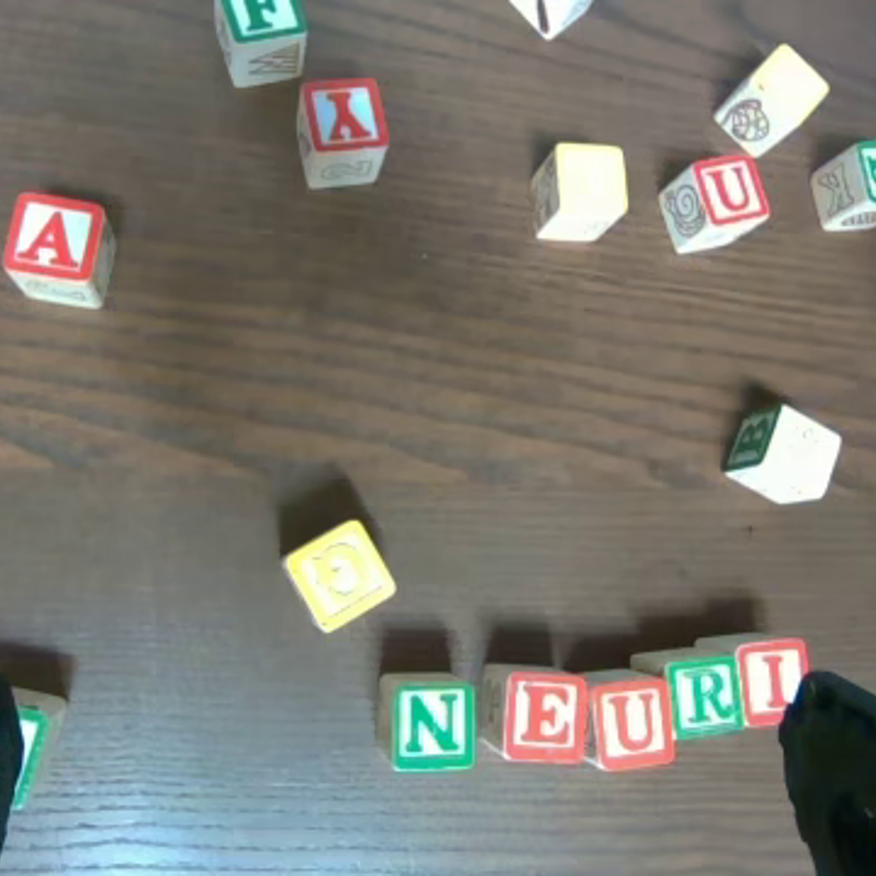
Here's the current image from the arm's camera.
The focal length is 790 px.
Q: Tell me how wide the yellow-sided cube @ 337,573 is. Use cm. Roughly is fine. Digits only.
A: 3
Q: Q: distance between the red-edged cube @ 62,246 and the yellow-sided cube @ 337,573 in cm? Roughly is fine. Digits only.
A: 15
